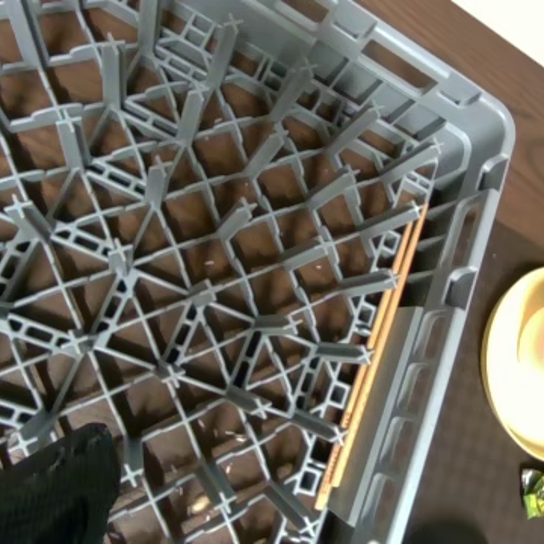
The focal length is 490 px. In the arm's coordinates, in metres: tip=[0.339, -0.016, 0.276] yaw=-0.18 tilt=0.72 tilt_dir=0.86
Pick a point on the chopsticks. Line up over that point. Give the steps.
Chopsticks: pixel (374, 363)
Where the gripper would land: (172, 374)
Error right in the image ≈ 0.150 m
Error up in the image ≈ 0.007 m
Image right, in the arm's axes = (cos(yaw), sin(yaw)) = (cos(-0.18), sin(-0.18)) = (0.984, -0.179)
Image up, in the arm's axes = (-sin(yaw), cos(yaw)) = (0.179, 0.984)
Move = error right × image right + error up × image up = 0.150 × (0.984, -0.179) + 0.007 × (0.179, 0.984) = (0.149, -0.020) m
Goal = tip + move = (0.339, -0.016) + (0.149, -0.020) = (0.488, -0.036) m
Distance to move = √(0.149² + (-0.020)²) = 0.150 m
Lined up to begin with (within 0.02 m)? 0.150 ≥ 0.02, so no
